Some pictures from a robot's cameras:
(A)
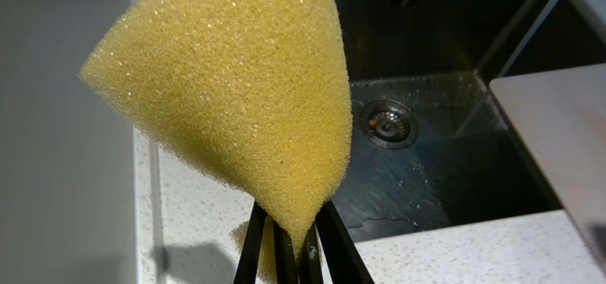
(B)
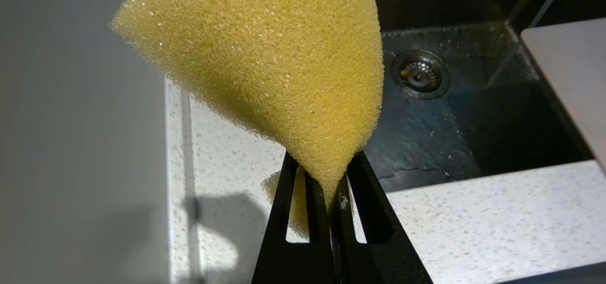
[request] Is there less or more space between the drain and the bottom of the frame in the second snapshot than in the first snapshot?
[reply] more
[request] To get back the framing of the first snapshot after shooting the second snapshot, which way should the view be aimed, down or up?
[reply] up
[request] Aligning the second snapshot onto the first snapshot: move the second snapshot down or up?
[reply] down
